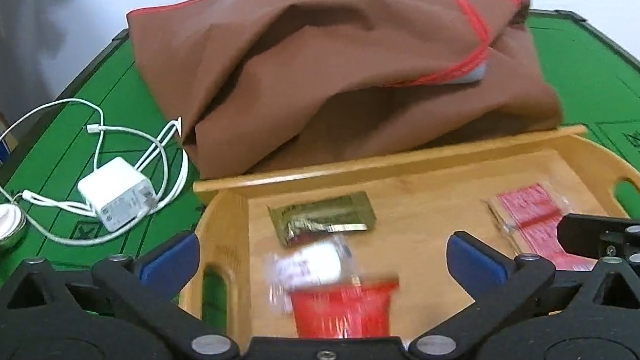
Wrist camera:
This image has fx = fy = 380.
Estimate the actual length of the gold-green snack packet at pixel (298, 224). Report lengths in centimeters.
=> about 7.2 centimetres
